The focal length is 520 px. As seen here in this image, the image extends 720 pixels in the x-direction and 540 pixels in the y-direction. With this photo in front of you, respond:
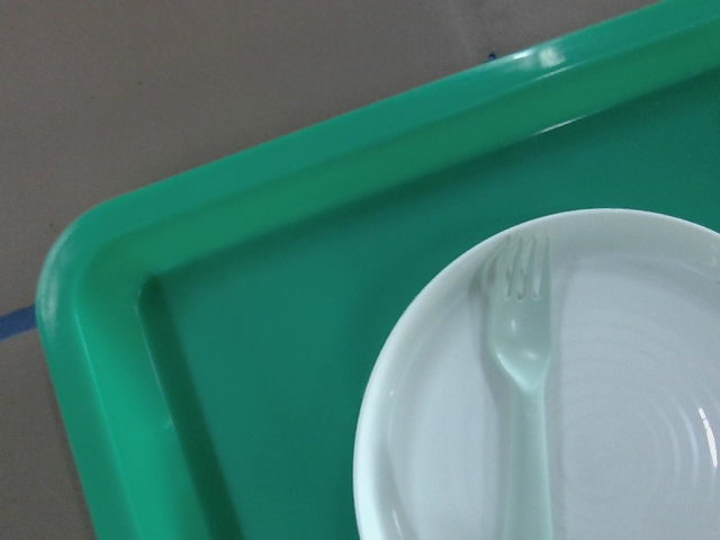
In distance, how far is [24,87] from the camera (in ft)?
0.74

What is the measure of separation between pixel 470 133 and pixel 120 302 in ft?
0.49

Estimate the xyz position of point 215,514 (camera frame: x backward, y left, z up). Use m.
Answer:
(-0.197, 0.055, -0.092)

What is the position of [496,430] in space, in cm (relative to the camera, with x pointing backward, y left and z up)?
(-19.6, -5.1, -5.9)

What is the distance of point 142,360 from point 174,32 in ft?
0.47

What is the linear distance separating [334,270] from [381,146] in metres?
0.05

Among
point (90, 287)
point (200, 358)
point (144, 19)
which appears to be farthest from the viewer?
point (144, 19)

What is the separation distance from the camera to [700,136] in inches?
8.58

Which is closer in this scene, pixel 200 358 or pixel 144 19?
pixel 200 358

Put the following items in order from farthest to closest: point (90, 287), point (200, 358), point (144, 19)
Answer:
point (144, 19), point (200, 358), point (90, 287)

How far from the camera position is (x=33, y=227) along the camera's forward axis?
217 millimetres

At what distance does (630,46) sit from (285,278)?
15.4 centimetres

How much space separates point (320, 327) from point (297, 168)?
6.4cm

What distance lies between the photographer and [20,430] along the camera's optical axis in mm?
205

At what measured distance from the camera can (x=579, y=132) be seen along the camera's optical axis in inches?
8.56

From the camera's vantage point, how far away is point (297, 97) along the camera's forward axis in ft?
0.73

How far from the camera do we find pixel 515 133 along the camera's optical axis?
0.21 m

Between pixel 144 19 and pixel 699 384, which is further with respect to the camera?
pixel 144 19

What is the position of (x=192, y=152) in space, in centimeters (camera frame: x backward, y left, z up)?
(-22.1, 7.1, 5.1)

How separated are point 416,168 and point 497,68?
0.152ft

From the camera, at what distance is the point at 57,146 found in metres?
0.22

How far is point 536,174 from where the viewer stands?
0.22 metres
